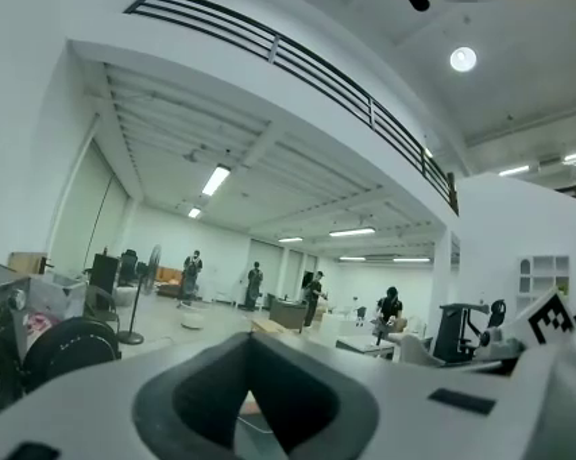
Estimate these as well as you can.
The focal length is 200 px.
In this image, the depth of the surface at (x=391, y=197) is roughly 3.02 m.
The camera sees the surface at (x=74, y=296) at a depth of 1.18 m.
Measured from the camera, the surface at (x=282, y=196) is 3.92 m away.
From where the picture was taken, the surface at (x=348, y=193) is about 3.37 m away.
